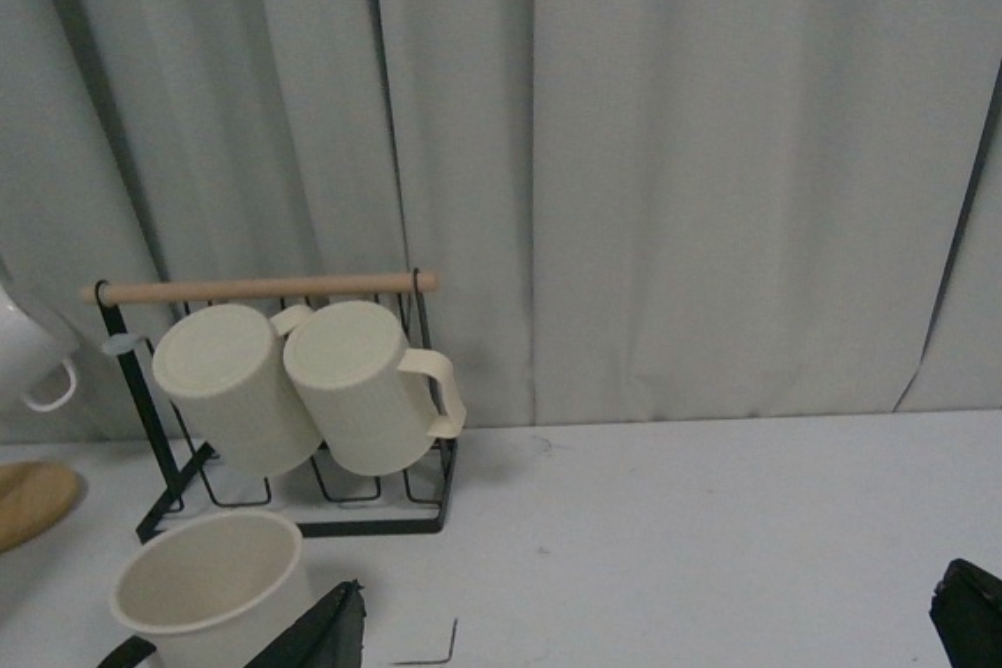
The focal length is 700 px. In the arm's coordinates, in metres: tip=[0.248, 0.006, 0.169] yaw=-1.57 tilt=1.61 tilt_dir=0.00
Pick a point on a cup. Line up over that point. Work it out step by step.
Cup: pixel (205, 596)
Where the gripper would land: below the picture
Offset right in the picture ≈ -0.228 m
Offset up in the picture ≈ 0.242 m
Picture right, in the arm's axes = (cos(yaw), sin(yaw)) = (cos(-1.57), sin(-1.57)) = (0.001, -1.000)
Picture up, in the arm's axes = (-sin(yaw), cos(yaw)) = (1.000, 0.001)
Move = offset right * picture right + offset up * picture up = -0.228 * (0.001, -1.000) + 0.242 * (1.000, 0.001) = (0.242, 0.228) m
Goal = tip + move = (0.248, 0.006) + (0.242, 0.228) = (0.490, 0.234) m
Distance to move = sqrt(0.242^2 + 0.228^2) = 0.332 m
Lined up to begin with (within 0.02 m)? 0.332 >= 0.02, so no
